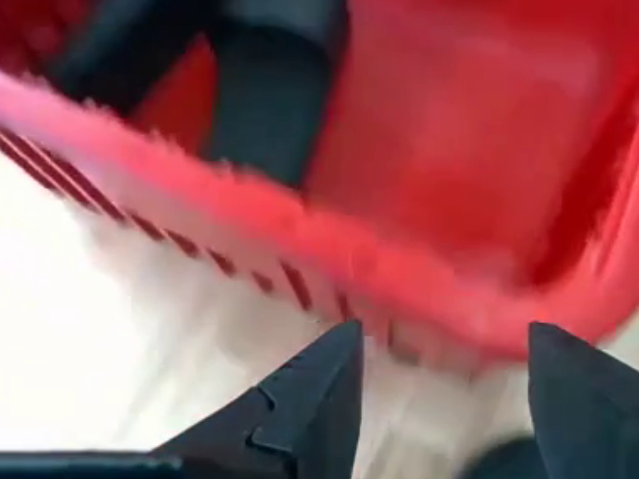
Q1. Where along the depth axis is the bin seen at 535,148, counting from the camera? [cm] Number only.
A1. 42.6

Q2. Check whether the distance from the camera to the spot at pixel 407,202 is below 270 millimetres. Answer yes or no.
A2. No

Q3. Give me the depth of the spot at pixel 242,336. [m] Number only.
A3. 0.398

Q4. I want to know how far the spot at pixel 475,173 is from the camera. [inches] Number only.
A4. 16.7

